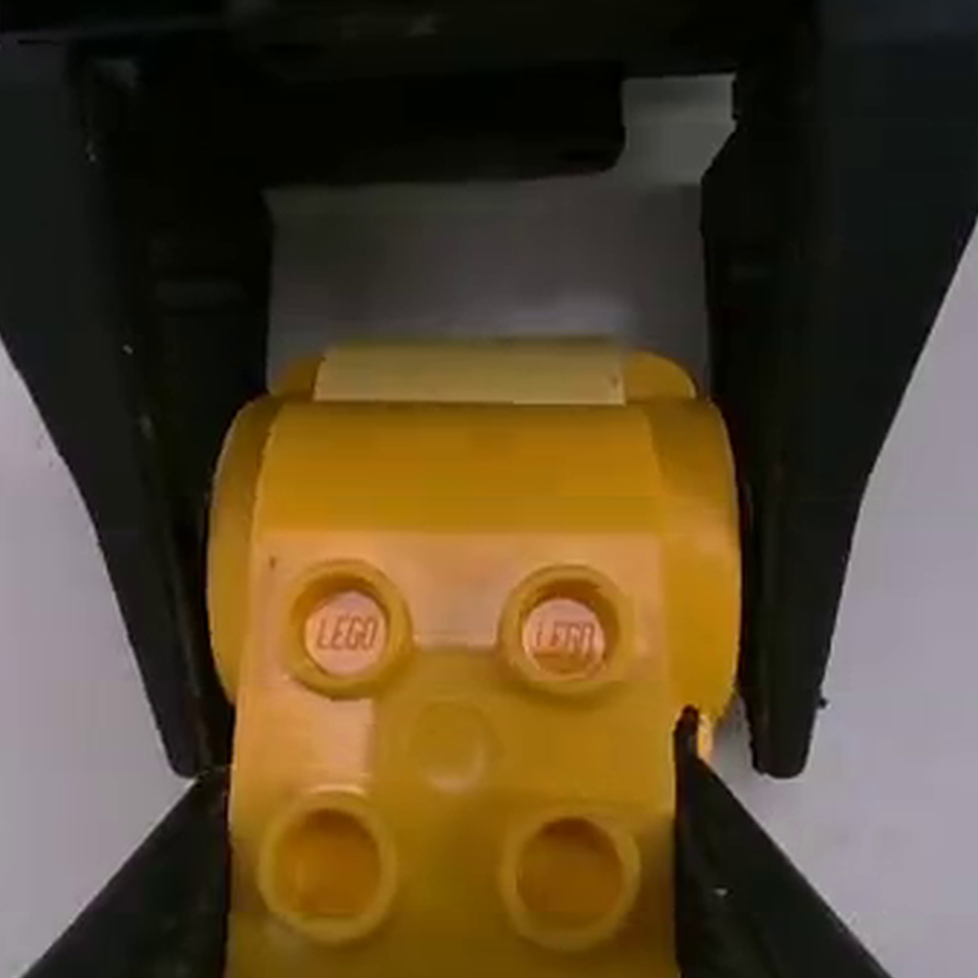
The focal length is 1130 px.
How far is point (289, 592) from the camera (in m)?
0.088
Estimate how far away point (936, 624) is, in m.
0.138
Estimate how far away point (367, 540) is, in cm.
9.1
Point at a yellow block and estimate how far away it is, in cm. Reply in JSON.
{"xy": [474, 564], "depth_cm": 9.0}
